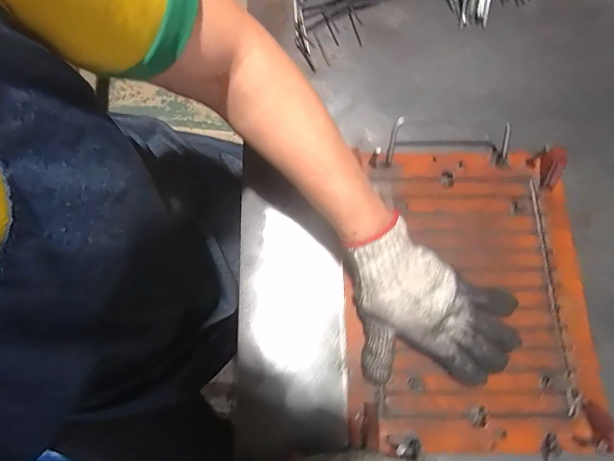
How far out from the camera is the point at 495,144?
47.4 cm

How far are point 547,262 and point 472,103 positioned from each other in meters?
0.203

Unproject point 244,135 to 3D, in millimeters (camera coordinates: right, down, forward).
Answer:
(-53, -79, 318)

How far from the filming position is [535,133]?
1.567ft

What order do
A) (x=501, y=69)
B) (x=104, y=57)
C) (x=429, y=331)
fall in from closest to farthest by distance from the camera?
(x=104, y=57) < (x=429, y=331) < (x=501, y=69)

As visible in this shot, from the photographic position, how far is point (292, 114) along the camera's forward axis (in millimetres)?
295

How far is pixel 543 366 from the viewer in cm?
39.1

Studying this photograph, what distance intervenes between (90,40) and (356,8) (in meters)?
0.402

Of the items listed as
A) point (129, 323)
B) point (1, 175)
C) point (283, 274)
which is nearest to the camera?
point (1, 175)

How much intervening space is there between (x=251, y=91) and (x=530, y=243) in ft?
1.102

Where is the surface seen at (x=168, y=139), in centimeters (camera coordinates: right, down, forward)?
(-18.9, -12.3, 50.7)

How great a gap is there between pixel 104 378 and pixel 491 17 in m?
0.638

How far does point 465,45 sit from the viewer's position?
0.515m

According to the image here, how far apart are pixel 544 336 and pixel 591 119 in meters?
0.271

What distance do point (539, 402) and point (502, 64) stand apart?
0.395m

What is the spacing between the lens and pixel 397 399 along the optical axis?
0.370 meters

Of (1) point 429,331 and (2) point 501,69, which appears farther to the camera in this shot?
(2) point 501,69

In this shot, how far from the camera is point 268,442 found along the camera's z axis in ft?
1.163

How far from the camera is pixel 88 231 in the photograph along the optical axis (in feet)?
0.734

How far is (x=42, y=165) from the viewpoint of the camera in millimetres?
190

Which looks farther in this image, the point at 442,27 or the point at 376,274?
the point at 442,27

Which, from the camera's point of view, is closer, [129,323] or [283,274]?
[129,323]

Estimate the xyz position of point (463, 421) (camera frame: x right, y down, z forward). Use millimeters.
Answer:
(148, 183, 370)
